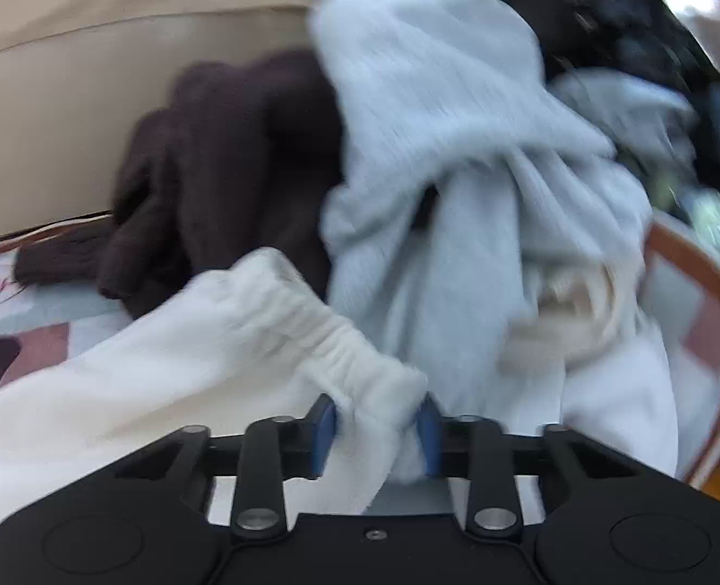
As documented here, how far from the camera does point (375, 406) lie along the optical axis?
12.8 centimetres

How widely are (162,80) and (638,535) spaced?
442 millimetres

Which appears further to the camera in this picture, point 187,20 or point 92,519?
point 187,20

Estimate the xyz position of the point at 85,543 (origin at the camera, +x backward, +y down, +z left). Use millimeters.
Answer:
(-43, 38, 43)

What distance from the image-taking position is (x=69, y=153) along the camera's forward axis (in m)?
0.317

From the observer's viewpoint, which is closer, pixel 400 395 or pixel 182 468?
pixel 182 468

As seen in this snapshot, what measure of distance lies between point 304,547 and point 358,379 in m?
0.080

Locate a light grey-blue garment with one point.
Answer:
(463, 169)

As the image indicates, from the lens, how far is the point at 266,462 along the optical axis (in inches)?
2.98

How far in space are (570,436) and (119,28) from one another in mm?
443

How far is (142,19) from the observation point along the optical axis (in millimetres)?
280

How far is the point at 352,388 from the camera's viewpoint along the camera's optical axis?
13.1 cm

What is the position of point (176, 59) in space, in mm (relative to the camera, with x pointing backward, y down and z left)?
(-318, -230, 177)

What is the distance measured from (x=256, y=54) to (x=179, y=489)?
40.1 centimetres

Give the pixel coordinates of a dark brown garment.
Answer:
(219, 165)

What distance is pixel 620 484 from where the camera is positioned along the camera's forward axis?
58 mm

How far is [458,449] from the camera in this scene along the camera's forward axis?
0.093 meters

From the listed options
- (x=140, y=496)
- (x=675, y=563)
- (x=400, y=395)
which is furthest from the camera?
(x=400, y=395)

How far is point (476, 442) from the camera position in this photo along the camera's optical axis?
3.33 inches
